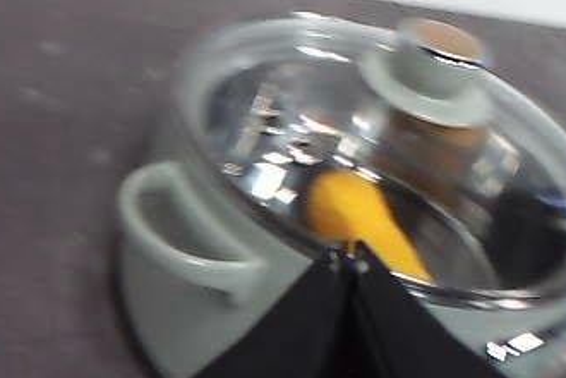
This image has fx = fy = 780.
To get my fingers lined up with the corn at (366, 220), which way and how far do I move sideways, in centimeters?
right 1.0 centimeters
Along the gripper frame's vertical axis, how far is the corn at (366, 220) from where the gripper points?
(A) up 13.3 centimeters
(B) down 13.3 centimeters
(B)
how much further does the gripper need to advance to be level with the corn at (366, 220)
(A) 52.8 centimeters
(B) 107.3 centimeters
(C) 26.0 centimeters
(C)
